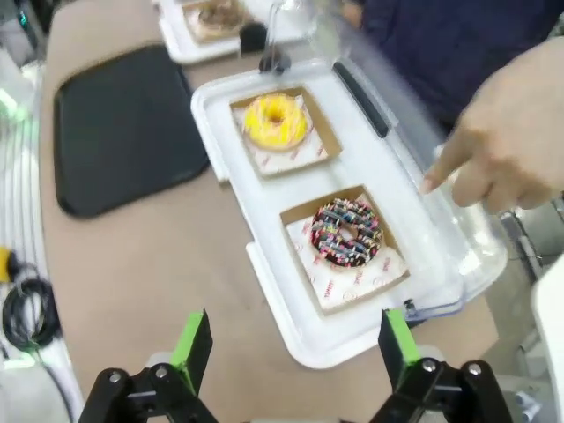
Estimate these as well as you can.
How far back from the lens is the spot at 65,148? A rough figure will do. Reply in plain English. The depth is 449 millimeters.
Let me know the depth of the spot at 532,300. A rough figure will do. Reply in plain English. Roughly 433 millimeters.
From the spot at 518,224, how far is the tabletop at 149,264? A rough figure will do. Reply in plain English. Close to 1778 millimeters.
is the spot at 428,129 behind the tabletop at 149,264 depth-wise
Yes or no? No
